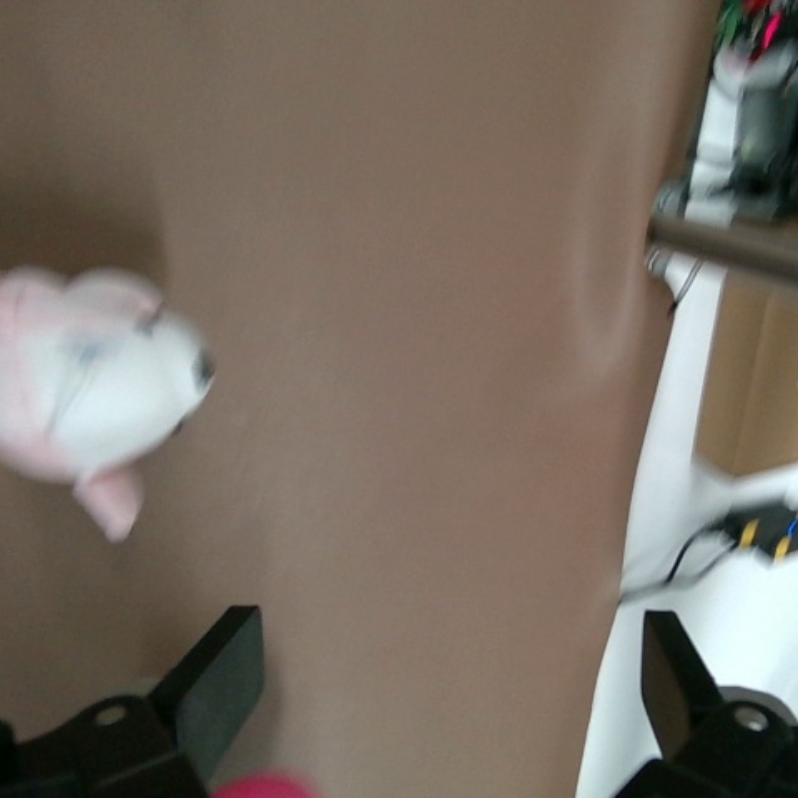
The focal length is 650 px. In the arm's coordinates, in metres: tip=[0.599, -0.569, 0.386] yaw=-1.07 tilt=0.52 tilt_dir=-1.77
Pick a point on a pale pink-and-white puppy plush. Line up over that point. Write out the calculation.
Pale pink-and-white puppy plush: pixel (75, 374)
Where the gripper would land: (277, 304)
Gap right in the picture ≈ -0.110 m
Gap up in the picture ≈ 0.017 m (as if seen from straight overhead; perspective puts the point's pixel below the landing spot)
Picture right, in the arm's axes = (cos(yaw), sin(yaw)) = (cos(-1.07), sin(-1.07)) = (0.480, -0.877)
Picture up, in the arm's axes = (-sin(yaw), cos(yaw)) = (0.877, 0.480)
Move = gap right · picture right + gap up · picture up = -0.110 · (0.480, -0.877) + 0.017 · (0.877, 0.480) = (-0.038, 0.105) m
Goal = tip + move = (0.599, -0.569) + (-0.038, 0.105) = (0.561, -0.464) m
Distance to move = √((-0.038)² + 0.105²) = 0.112 m
Lined up to begin with (within 0.02 m)? 0.112 ≥ 0.02, so no
